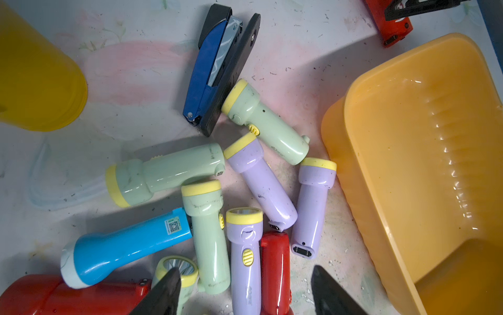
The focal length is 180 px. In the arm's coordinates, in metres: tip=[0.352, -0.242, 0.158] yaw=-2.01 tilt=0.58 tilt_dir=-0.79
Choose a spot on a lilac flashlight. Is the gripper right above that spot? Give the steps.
Lilac flashlight: at (246, 261)
Spot straight below the gripper: (224, 221)
Error right in the picture ≈ 0.024 m
Error up in the picture ≈ -0.041 m
Picture right, in the arm's axes = (cos(yaw), sin(yaw)) = (cos(-2.01), sin(-2.01)) = (-0.425, -0.905)
Picture up, in the arm's axes = (-sin(yaw), cos(yaw)) = (0.905, -0.425)
Move = error right × picture right + error up × picture up = 0.024 × (-0.425, -0.905) + (-0.041) × (0.905, -0.425) = (-0.047, -0.004) m
Goal = tip + move = (0.352, -0.242) + (-0.047, -0.004) = (0.305, -0.246) m
Length of the move = √((-0.047)² + (-0.004)²) = 0.047 m
Lined up (within 0.02 m)? 0.047 ≥ 0.02, so no
